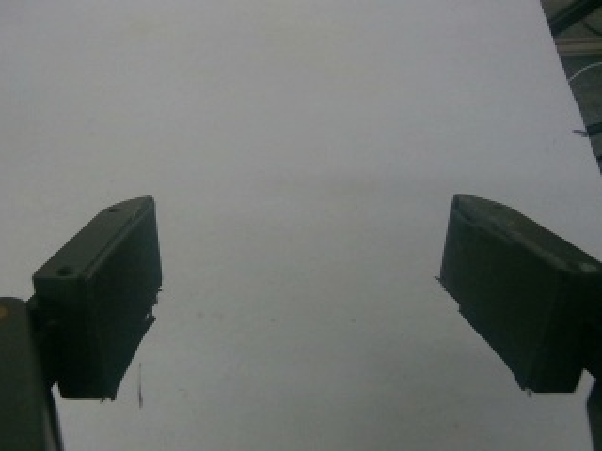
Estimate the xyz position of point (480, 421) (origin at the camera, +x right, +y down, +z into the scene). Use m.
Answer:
(0.059, 0.065, 0.138)

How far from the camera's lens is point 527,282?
0.081m

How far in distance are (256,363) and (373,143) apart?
11.9 centimetres

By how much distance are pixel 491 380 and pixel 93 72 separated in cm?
27.7

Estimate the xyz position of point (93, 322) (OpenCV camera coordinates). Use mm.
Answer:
(-36, 17, 68)

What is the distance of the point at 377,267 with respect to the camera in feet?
0.560

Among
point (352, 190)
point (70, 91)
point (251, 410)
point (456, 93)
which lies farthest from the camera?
point (70, 91)

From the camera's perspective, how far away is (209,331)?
16.0cm

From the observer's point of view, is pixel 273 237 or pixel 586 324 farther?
pixel 273 237

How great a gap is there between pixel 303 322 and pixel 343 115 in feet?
0.375

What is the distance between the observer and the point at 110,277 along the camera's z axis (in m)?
0.074

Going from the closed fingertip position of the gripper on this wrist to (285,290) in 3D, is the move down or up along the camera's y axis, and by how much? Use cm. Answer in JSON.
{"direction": "down", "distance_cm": 2.0}

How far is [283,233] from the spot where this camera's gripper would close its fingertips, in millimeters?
70

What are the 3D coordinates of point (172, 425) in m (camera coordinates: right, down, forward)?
(-0.046, 0.071, 0.142)

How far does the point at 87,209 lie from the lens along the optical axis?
195 mm

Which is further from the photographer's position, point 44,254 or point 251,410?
point 44,254

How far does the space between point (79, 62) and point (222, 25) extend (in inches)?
3.94

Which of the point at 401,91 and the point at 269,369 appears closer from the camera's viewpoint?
the point at 269,369

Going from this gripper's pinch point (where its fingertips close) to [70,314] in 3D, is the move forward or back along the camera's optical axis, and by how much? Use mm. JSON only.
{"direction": "back", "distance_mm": 45}

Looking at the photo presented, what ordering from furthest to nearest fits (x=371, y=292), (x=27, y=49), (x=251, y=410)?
(x=27, y=49) > (x=371, y=292) > (x=251, y=410)

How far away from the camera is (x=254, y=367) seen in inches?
5.97

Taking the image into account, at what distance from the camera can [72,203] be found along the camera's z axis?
19.8cm

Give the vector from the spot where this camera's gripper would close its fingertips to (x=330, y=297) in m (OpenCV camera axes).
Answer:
(0.011, 0.023, 0.052)

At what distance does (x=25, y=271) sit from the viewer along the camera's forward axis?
0.177 metres

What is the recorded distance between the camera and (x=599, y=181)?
18.9cm

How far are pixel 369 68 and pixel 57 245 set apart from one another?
0.190 metres

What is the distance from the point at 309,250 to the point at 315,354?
0.044m
